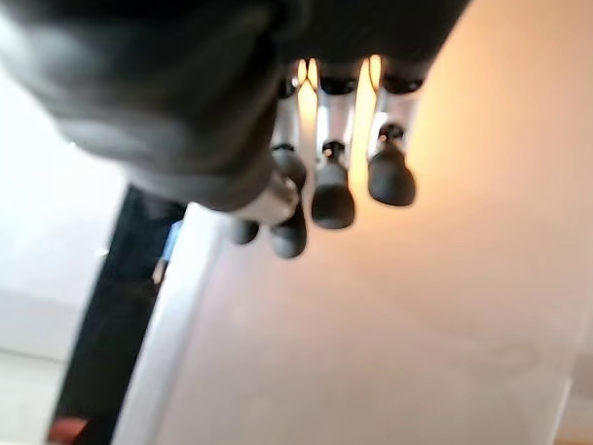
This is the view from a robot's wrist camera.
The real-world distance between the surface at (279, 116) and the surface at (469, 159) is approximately 12.2 cm.
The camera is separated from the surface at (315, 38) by 6.6 cm.
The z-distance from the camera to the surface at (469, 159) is 18.2 cm.
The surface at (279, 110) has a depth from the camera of 11.8 cm.
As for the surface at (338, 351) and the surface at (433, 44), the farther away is the surface at (338, 351).
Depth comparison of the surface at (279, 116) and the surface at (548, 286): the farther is the surface at (548, 286).
